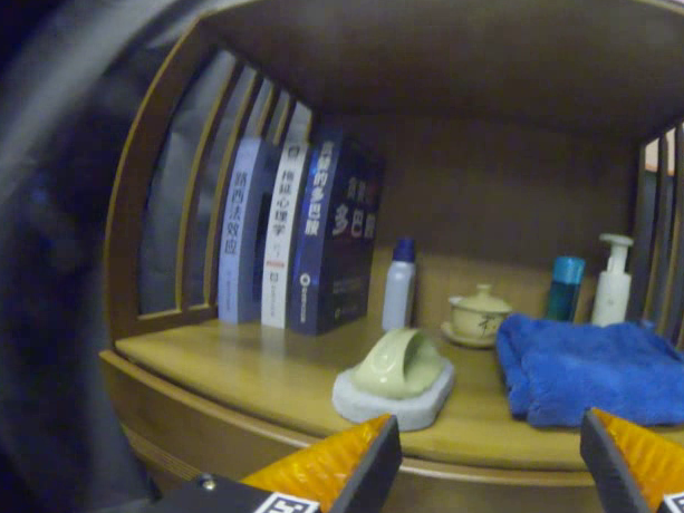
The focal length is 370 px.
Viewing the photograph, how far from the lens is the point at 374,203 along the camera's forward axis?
540 millimetres

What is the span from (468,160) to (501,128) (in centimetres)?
7.9

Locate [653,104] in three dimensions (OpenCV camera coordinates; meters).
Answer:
(0.332, -0.225, 0.277)

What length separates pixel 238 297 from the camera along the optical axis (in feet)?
1.46

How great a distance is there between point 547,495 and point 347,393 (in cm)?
14.9

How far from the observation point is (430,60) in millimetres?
362

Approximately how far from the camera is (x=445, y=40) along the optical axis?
0.31 m

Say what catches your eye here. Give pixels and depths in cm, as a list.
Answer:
- blue cap (405, 251): 45.5 cm
- teal bottle (566, 287): 37.9 cm
- white pump bottle (613, 283): 35.4 cm
- folded blue towel (603, 373): 19.1 cm
- saucer (472, 340): 39.8 cm

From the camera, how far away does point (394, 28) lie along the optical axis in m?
0.31

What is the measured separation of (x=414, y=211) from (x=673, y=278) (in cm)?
37.7

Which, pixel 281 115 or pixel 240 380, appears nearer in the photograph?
pixel 240 380

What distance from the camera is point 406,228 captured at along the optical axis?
1.800 feet

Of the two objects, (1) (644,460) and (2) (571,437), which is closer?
(1) (644,460)

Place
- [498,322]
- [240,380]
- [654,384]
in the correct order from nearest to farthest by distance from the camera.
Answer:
[654,384] → [240,380] → [498,322]

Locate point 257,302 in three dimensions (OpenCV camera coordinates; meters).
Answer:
(-0.115, 0.065, 0.472)

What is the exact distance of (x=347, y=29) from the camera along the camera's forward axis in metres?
0.33

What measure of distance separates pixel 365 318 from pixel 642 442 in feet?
1.51

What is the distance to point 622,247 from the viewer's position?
0.35 m
